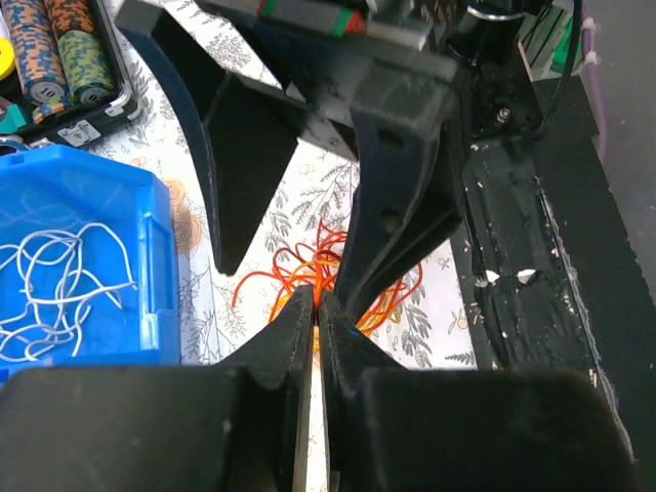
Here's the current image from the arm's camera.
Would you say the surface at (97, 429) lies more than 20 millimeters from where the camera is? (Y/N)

Y.

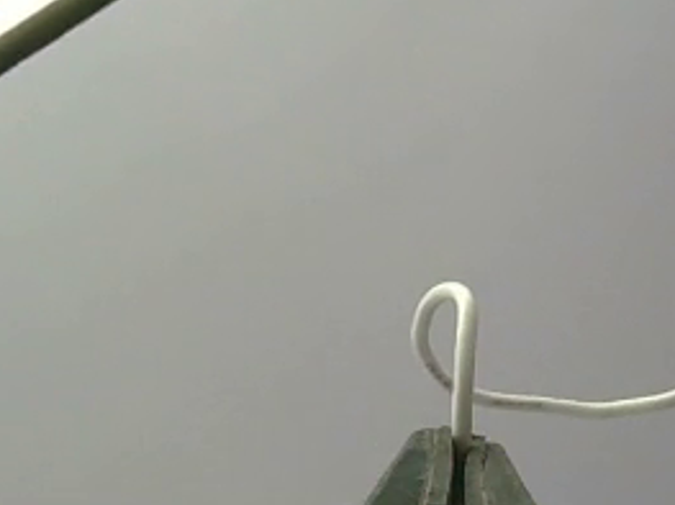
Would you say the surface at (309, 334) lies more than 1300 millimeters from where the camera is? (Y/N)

N.

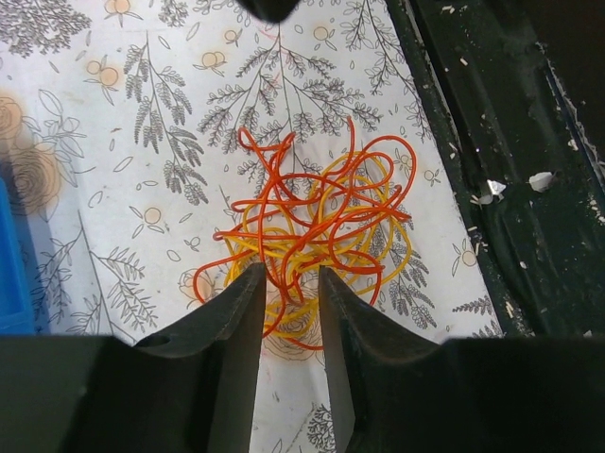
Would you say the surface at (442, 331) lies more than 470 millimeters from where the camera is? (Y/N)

N.

